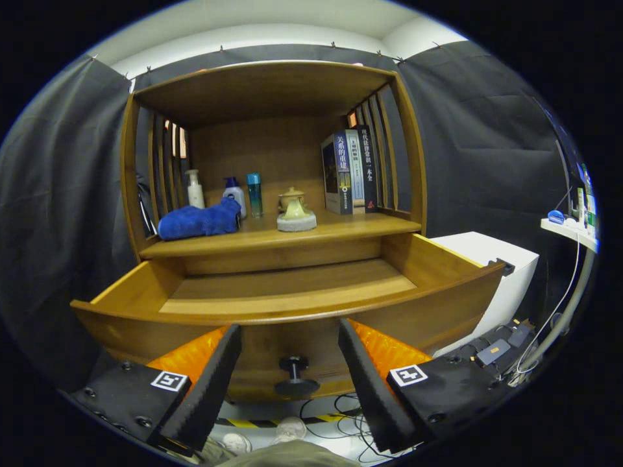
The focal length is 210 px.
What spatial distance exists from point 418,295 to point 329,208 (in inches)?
21.48

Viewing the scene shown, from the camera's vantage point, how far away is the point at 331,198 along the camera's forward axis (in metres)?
0.636

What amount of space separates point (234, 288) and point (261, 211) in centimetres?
29.8

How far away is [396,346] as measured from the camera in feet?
0.330

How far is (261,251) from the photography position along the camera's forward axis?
48.6 centimetres

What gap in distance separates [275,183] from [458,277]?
0.597 m

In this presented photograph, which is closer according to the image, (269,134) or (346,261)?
(346,261)

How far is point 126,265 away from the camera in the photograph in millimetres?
794

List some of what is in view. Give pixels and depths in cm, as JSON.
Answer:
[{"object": "square black-and-white marker", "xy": [170, 381], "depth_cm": 5.1}, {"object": "books", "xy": [343, 170], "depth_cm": 52.7}]

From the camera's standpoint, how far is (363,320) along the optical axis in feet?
0.498

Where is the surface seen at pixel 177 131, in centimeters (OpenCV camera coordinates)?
(-38.5, -35.6, 46.8)

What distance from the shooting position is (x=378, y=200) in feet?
1.836

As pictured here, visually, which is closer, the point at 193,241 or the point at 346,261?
the point at 193,241

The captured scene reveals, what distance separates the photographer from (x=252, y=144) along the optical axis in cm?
62.6

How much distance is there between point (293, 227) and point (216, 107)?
0.459m

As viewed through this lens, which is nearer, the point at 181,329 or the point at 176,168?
the point at 181,329

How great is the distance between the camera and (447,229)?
116.8cm

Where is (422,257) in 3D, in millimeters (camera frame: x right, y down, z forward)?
(210, 50, 360)
